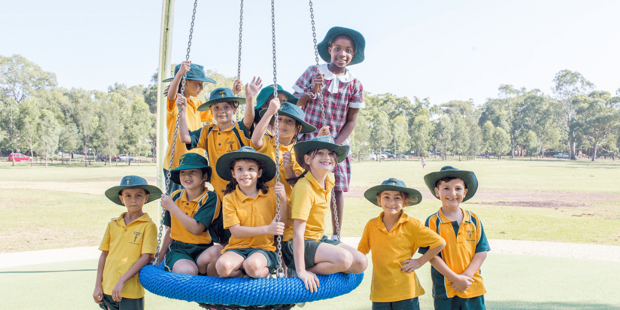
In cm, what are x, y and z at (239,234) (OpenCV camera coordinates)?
(-47, 52, 278)

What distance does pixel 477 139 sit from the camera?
230 feet

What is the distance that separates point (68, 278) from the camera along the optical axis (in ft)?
18.7

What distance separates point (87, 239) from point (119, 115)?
39.9m

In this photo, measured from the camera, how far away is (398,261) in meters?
2.98

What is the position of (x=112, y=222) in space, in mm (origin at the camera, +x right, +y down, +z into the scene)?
(-1562, 533, 3322)

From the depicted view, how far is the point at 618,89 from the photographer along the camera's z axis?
208 ft

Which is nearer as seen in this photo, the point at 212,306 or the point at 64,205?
the point at 212,306

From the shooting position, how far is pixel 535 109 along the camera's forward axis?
78.9 meters

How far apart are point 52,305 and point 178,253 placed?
255 centimetres

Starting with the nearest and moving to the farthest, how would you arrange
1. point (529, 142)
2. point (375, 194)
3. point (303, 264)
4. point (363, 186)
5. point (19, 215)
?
point (303, 264) → point (375, 194) → point (19, 215) → point (363, 186) → point (529, 142)

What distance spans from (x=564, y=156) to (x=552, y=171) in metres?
41.6

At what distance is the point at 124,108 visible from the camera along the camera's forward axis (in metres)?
46.7

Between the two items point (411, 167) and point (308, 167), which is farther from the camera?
point (411, 167)

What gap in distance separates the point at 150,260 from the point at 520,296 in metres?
4.09

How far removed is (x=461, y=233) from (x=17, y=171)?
42660 millimetres

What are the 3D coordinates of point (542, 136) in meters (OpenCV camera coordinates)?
(40.80, -3.31, 73.69)

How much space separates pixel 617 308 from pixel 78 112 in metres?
60.8

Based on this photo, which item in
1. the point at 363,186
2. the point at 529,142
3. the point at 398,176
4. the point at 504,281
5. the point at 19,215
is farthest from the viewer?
the point at 529,142

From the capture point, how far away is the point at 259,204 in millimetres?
2896

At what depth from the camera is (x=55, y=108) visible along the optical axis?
182 ft

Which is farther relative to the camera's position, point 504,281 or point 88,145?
point 88,145

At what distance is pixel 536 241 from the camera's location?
8883 millimetres
